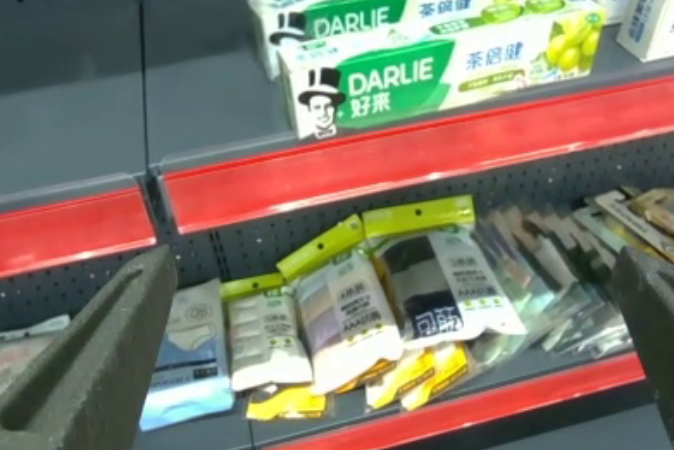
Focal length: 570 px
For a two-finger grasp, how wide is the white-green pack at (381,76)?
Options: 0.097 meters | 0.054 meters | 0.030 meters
0.054 meters

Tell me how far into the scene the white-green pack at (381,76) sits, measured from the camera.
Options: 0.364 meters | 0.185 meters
0.364 meters

